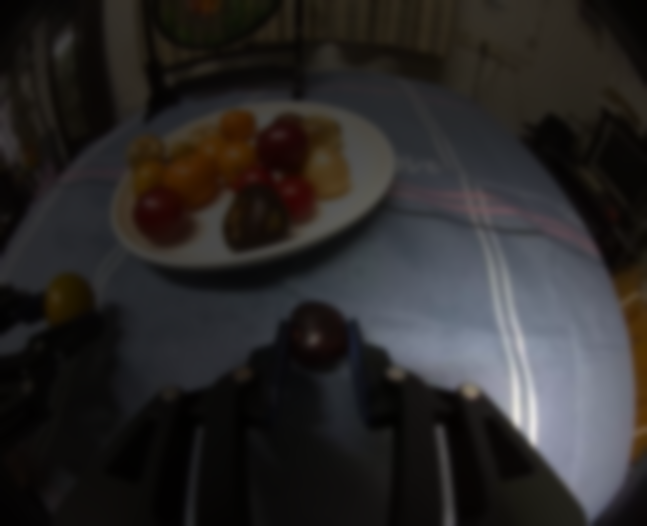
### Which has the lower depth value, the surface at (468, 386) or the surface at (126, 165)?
the surface at (468, 386)

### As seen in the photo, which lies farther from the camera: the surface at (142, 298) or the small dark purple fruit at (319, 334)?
the surface at (142, 298)

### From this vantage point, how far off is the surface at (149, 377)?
10.8 cm

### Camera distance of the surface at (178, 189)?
16.2 cm

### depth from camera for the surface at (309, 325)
11.0 cm

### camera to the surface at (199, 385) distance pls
11.0 cm

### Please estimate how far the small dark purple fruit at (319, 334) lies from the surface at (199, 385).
7.2 cm

